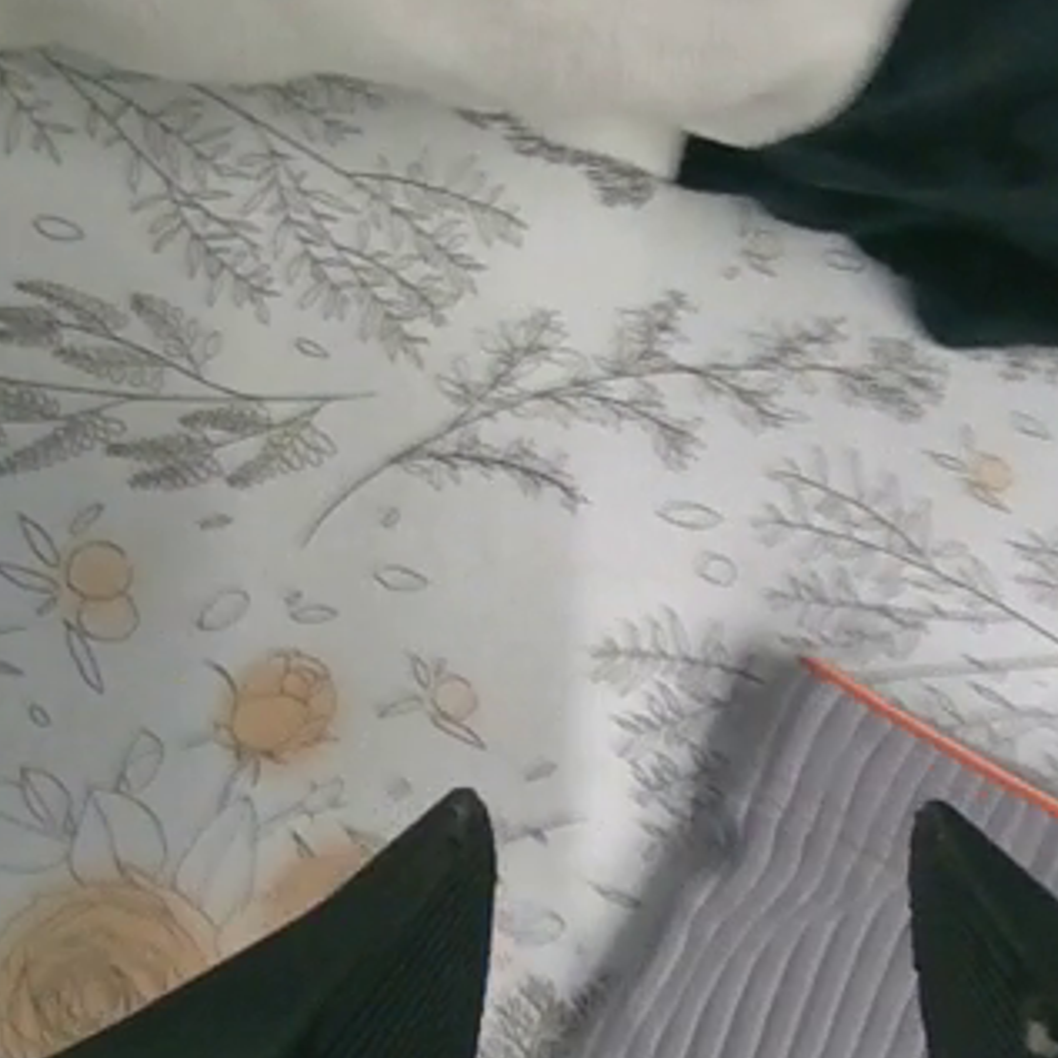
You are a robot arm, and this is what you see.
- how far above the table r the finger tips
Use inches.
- 4.6 in.
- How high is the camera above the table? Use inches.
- 10.3 in.
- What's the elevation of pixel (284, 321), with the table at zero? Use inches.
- 0.0 in.
